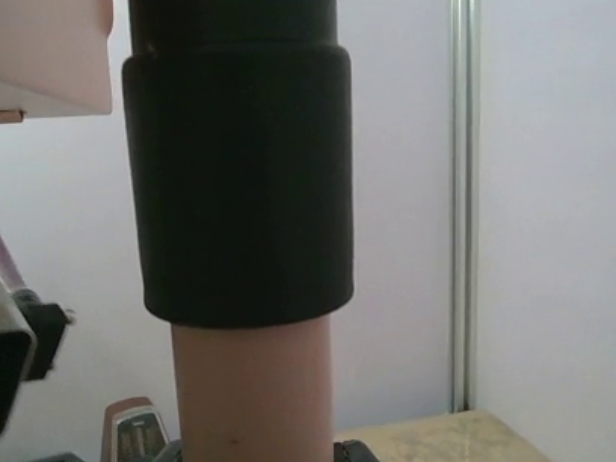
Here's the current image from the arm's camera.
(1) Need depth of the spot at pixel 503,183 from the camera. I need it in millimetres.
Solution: 779
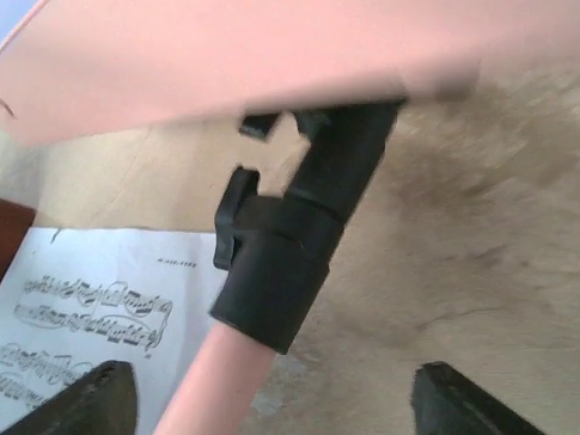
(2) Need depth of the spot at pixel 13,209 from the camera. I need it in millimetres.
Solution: 339
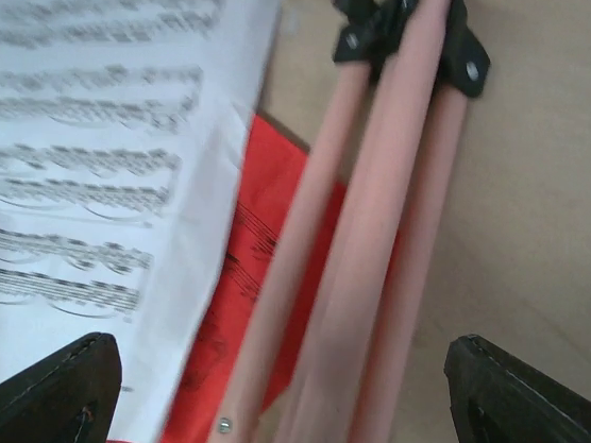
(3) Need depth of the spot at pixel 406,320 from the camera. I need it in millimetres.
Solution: 145
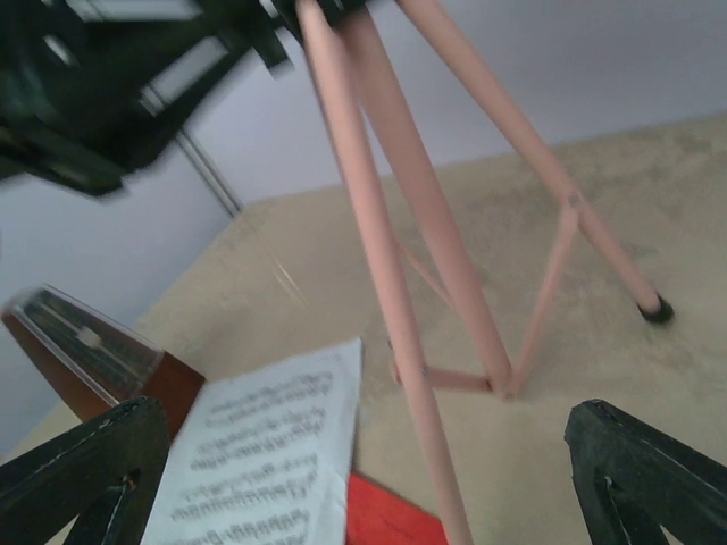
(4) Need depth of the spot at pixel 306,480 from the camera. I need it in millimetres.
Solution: 354
